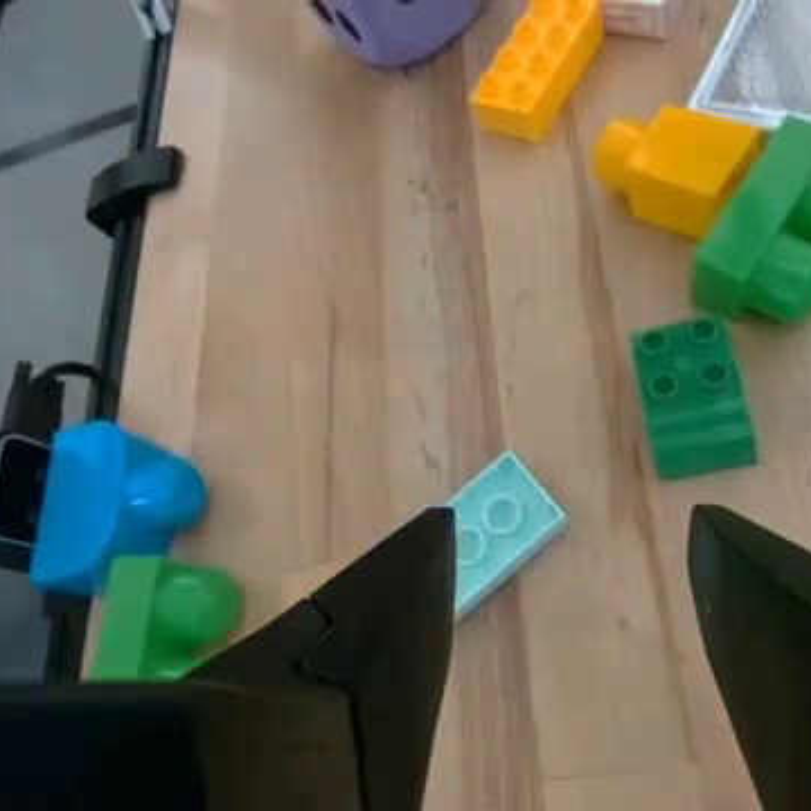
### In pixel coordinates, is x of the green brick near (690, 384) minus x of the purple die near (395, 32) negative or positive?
positive

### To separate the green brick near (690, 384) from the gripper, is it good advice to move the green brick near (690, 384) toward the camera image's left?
no

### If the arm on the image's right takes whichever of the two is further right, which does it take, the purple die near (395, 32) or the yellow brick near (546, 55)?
the yellow brick

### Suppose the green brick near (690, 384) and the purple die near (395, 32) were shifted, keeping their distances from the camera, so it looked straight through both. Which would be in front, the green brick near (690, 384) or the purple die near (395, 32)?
the green brick

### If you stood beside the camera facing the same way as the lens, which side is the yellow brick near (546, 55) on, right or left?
right

